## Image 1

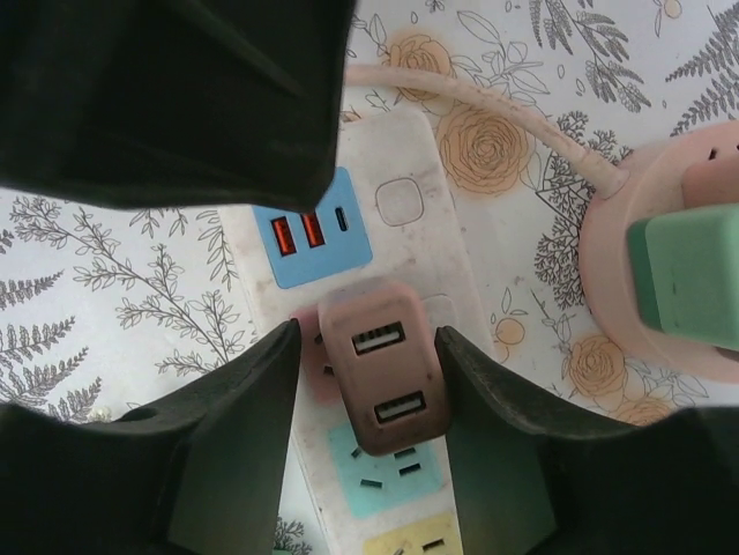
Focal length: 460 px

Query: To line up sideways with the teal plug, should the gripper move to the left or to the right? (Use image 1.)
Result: right
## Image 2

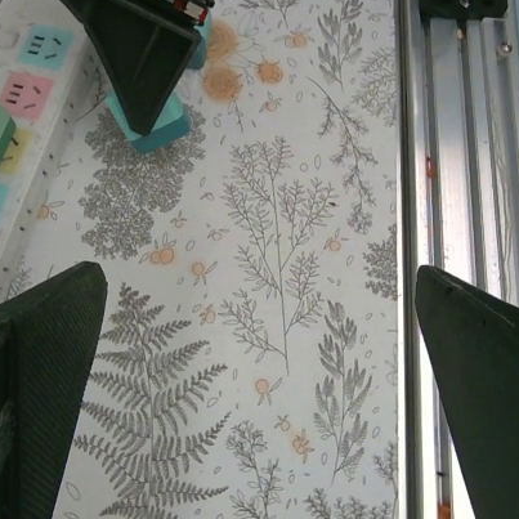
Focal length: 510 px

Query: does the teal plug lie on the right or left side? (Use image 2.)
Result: left
